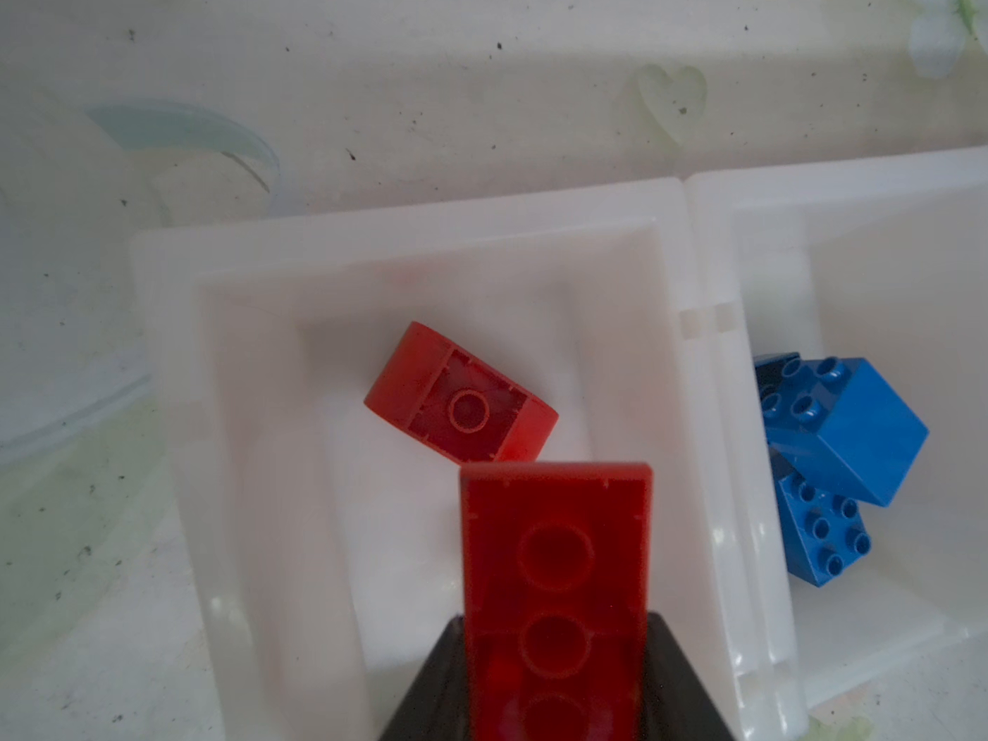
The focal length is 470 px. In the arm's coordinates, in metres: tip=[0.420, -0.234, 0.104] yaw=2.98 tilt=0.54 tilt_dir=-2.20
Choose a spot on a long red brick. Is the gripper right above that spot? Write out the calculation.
Long red brick: at (554, 525)
Going straight down, the gripper lands at: (559, 645)
Offset right in the image ≈ -0.005 m
Offset up in the image ≈ 0.027 m
Image right, in the arm's axes = (cos(yaw), sin(yaw)) = (cos(2.98), sin(2.98)) = (-0.987, 0.161)
Image up, in the arm's axes = (-sin(yaw), cos(yaw)) = (-0.161, -0.987)
Move = offset right × image right + offset up × image up = -0.005 × (-0.987, 0.161) + 0.027 × (-0.161, -0.987) = (0.001, -0.027) m
New position = tip + move = (0.420, -0.234) + (0.001, -0.027) = (0.421, -0.261) m
Distance to move = √(0.001² + (-0.027)²) = 0.027 m
Lined up (within 0.02 m)? 0.027 ≥ 0.02, so no
